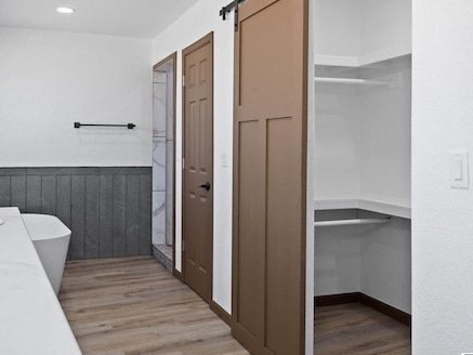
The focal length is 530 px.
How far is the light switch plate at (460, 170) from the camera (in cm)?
165.9
